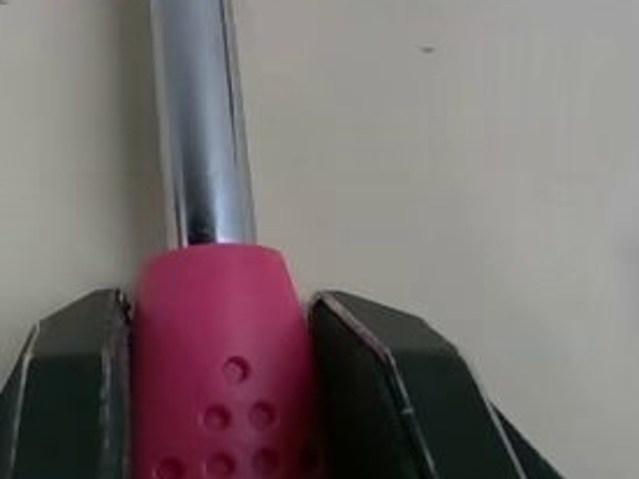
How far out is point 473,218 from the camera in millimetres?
116

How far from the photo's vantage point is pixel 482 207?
0.117m

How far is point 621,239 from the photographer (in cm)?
12.0

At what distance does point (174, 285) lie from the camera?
0.291 ft

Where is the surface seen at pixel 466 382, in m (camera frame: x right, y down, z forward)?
(0.011, 0.011, 0.073)

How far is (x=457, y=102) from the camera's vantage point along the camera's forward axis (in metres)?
0.120

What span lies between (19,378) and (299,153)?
0.053 meters

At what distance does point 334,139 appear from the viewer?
115mm

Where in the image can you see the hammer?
(197,121)

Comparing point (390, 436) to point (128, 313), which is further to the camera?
point (128, 313)

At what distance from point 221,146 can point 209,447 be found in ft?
0.110

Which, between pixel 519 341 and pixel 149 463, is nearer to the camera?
pixel 149 463

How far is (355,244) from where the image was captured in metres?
0.111

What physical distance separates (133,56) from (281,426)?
0.172ft

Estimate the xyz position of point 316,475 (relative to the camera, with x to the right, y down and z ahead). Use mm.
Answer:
(0, 22, 85)

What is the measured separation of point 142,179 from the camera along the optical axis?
0.107m
